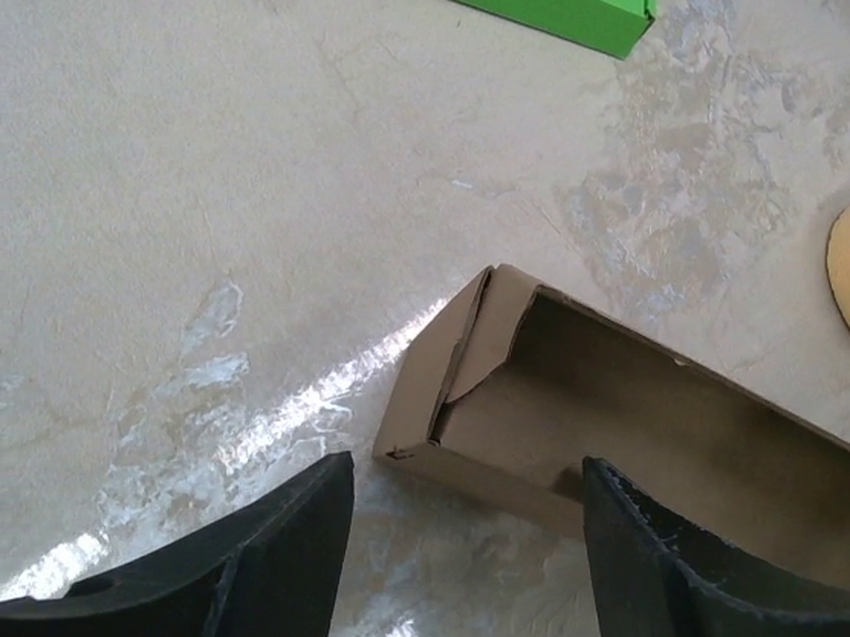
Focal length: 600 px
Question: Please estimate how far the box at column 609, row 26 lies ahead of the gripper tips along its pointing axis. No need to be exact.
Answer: 0.24m

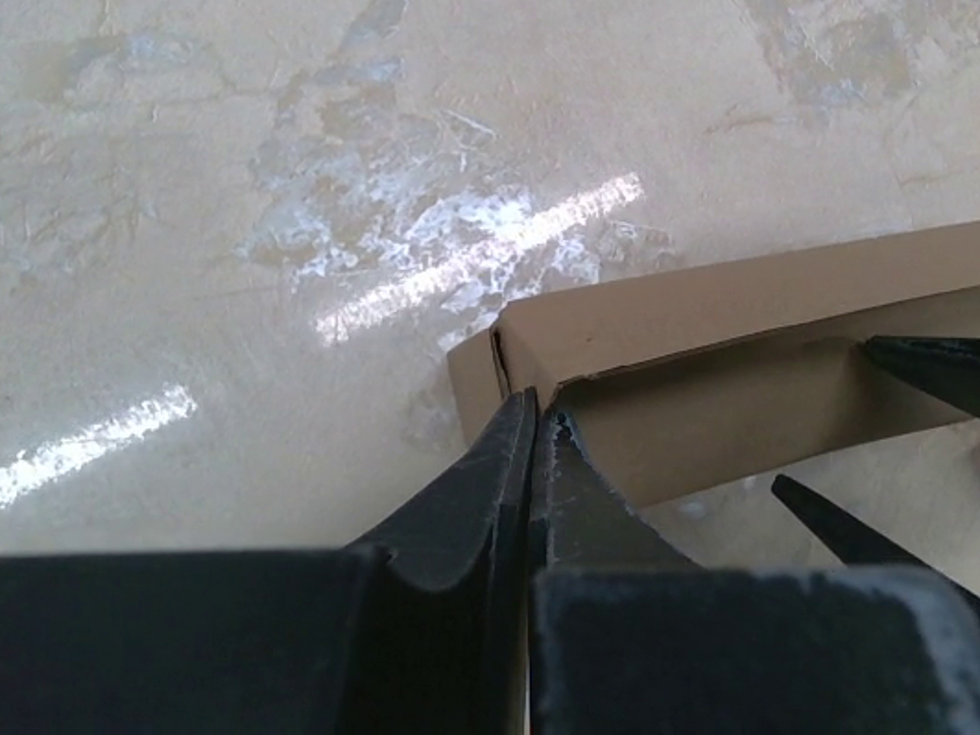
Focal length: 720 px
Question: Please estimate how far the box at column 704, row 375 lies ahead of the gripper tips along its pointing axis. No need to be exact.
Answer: 0.03m

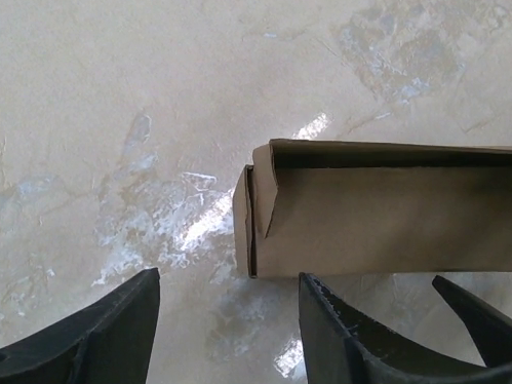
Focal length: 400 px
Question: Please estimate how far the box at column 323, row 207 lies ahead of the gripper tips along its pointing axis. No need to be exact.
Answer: 0.04m

